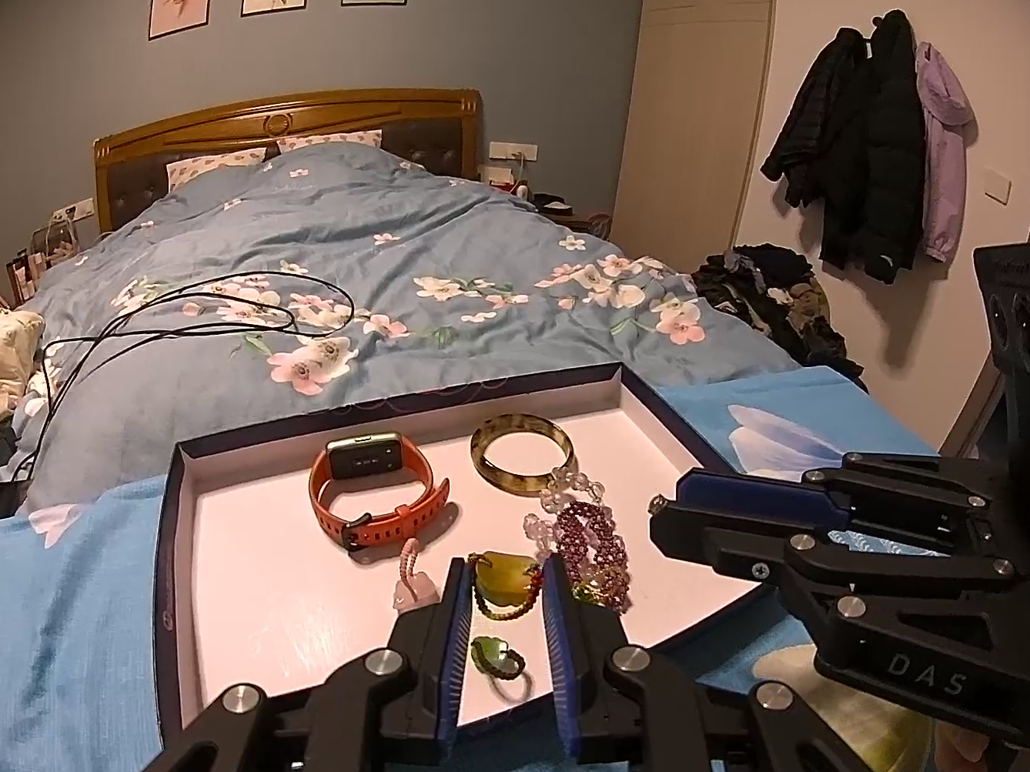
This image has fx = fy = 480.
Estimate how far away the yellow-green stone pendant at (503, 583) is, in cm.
12.9
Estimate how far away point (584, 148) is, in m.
2.150
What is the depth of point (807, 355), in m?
1.310
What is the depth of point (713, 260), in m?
1.564
